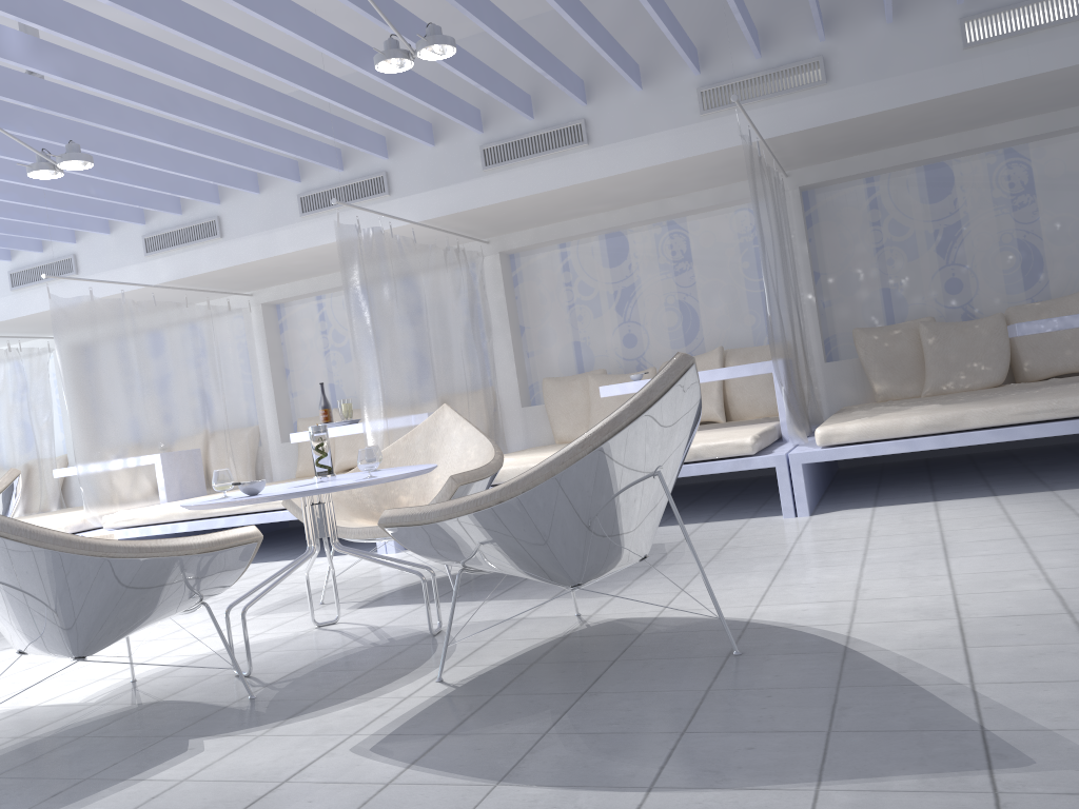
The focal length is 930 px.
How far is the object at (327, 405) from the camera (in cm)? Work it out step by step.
Endpoints: (322, 382), (327, 423)
Real size ≈ 29.2 cm
Size in the image = √((327 - 322)² + (423 - 382)²) = 41 px
Distance = focal length × real size / size in the image = 930 × 29.2 / 41 = 662.3 cm
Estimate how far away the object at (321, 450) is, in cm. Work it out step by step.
Endpoints: (317, 424), (325, 476)
Real size ≈ 17.5 cm
Size in the image = √((325 - 317)² + (476 - 424)²) = 53 px
Distance = focal length × real size / size in the image = 930 × 17.5 / 53 = 307.1 cm
